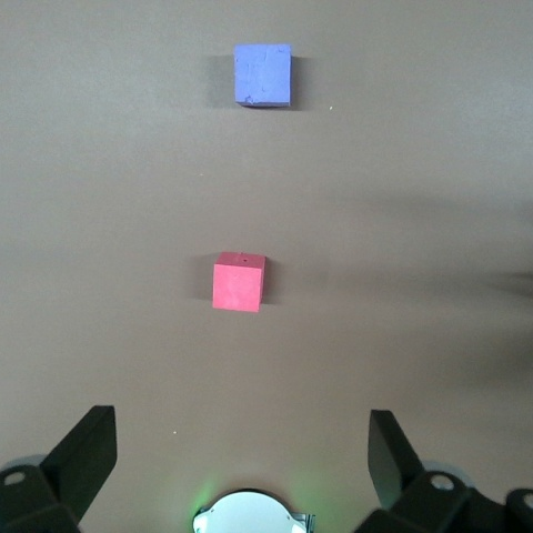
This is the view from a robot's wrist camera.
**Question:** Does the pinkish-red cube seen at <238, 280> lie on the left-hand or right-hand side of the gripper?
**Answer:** left

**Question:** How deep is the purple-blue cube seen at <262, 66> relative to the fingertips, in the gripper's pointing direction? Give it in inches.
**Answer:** 12.8 in

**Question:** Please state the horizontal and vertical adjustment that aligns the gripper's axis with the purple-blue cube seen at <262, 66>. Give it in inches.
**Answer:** right 0.1 in, up 10.1 in

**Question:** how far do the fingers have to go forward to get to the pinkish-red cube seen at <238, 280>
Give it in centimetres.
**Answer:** 37.7 cm

